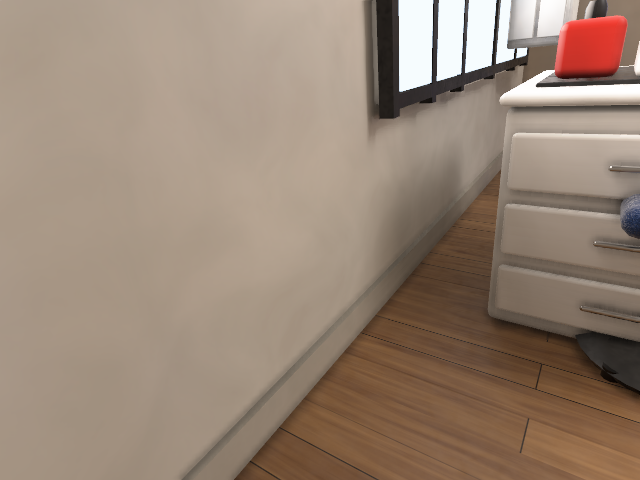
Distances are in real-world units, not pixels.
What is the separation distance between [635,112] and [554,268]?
536 millimetres

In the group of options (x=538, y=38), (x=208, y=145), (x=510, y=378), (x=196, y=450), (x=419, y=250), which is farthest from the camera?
(x=538, y=38)

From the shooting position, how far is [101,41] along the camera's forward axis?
2.156ft

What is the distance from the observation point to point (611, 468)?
1.027 metres

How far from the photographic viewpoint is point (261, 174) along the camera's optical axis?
1.024m

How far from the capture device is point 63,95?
2.047 feet

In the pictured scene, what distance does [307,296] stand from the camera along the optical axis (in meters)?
1.296

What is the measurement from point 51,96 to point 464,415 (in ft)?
4.184

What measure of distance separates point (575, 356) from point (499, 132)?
2.375m

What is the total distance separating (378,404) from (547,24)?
98.61 inches

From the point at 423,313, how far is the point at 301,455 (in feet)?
2.616

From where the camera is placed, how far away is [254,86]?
3.132 feet

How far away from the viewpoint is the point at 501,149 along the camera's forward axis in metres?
3.482

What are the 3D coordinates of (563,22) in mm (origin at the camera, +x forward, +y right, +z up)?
(2427, 1466, 1309)

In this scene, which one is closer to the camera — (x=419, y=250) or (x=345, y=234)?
(x=345, y=234)

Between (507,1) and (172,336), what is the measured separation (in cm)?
273.8

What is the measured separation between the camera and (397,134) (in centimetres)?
166.5

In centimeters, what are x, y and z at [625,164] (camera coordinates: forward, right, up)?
(115.5, 87.5, 21.6)

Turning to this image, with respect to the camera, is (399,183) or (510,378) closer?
(510,378)

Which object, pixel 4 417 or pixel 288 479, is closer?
pixel 4 417

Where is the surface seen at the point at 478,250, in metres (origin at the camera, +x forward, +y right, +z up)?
(2.161, 0.849, -0.056)

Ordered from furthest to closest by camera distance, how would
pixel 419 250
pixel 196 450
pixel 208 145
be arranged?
pixel 419 250
pixel 196 450
pixel 208 145

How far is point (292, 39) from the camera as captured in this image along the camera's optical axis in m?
1.038
